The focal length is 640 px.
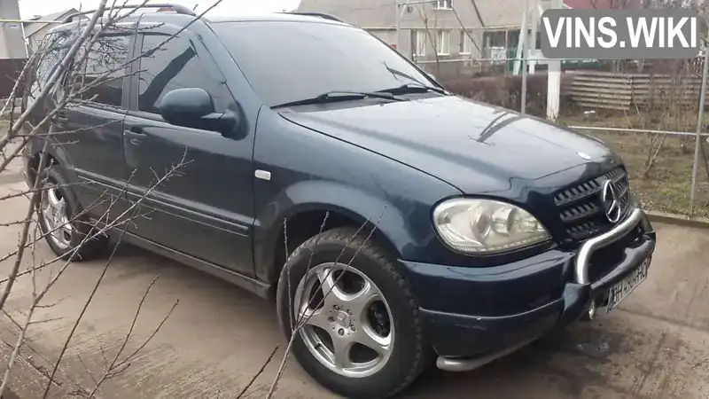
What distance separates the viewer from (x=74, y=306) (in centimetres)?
407

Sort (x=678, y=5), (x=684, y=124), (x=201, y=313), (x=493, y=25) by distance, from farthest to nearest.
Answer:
(x=493, y=25)
(x=678, y=5)
(x=684, y=124)
(x=201, y=313)

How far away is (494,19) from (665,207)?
19.0m

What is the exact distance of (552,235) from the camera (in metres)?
2.64

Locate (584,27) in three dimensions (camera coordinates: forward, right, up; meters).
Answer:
(5.84, 2.12, 1.59)

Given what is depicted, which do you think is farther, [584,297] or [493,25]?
[493,25]

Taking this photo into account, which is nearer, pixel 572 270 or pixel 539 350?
pixel 572 270

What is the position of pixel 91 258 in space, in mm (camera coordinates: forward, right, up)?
(4879, -2018, -453)

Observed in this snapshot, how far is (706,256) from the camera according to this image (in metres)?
4.61

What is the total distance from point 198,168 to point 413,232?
55.1 inches

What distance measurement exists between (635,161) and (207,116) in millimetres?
5948

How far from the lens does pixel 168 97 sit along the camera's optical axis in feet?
10.4

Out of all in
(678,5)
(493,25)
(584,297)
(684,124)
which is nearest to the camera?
(584,297)

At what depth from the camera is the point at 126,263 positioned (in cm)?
483

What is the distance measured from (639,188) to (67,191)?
527 cm

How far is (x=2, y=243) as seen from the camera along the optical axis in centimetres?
541

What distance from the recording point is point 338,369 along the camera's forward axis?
116 inches

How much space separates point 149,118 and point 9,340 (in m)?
1.49

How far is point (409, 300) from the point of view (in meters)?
2.59

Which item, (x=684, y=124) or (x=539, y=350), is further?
(x=684, y=124)

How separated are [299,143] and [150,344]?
1.50 meters

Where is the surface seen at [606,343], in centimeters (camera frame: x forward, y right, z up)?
(339, 135, -77)

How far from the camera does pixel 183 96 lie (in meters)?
3.15
